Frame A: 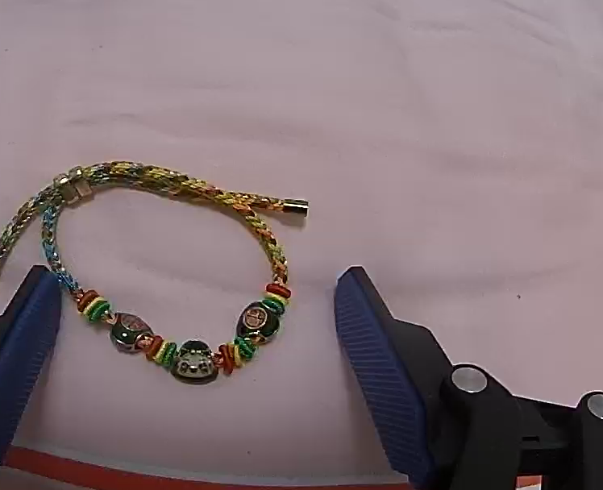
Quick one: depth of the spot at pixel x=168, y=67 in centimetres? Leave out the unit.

13.8

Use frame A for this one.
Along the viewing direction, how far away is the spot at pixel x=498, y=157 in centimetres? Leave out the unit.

15.4

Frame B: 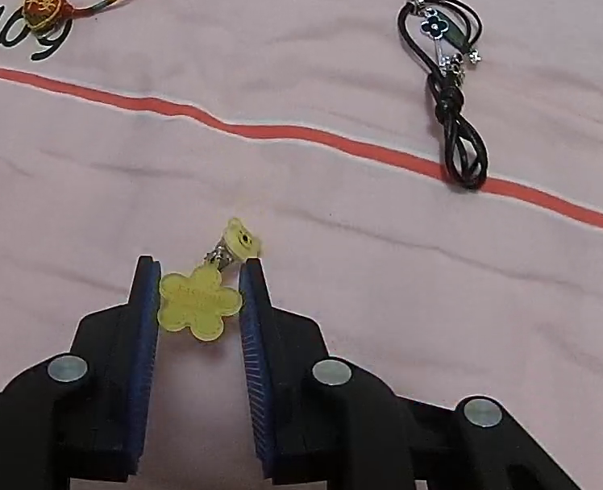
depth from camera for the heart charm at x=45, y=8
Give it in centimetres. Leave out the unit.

17.4

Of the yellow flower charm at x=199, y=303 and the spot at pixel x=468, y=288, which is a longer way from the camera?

spot at pixel x=468, y=288

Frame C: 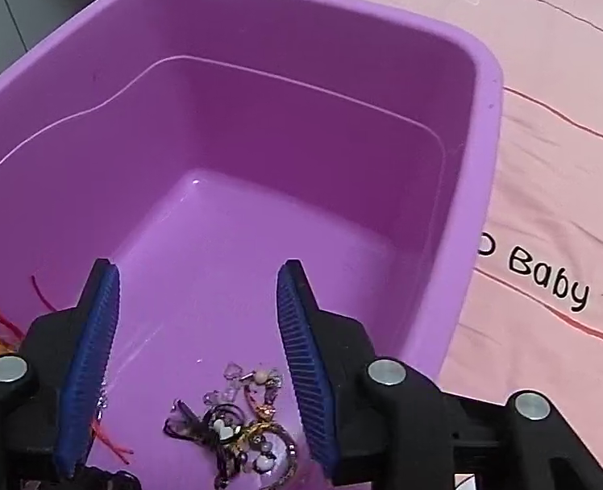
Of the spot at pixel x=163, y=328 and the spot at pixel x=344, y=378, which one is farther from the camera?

spot at pixel x=163, y=328

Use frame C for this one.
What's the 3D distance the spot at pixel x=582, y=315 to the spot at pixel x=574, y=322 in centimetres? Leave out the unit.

1.2

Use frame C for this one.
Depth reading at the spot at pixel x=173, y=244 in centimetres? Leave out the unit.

38.5

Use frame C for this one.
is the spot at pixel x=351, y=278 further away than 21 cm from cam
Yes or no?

Yes

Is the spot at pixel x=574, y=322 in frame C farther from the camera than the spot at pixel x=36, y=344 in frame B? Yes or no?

Yes

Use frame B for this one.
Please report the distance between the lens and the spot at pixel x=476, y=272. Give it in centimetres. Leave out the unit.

15.0

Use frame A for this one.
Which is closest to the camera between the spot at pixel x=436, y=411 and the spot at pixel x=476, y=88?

spot at pixel x=436, y=411

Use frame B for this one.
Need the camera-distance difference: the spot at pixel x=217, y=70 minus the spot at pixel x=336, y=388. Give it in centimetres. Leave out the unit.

9.5

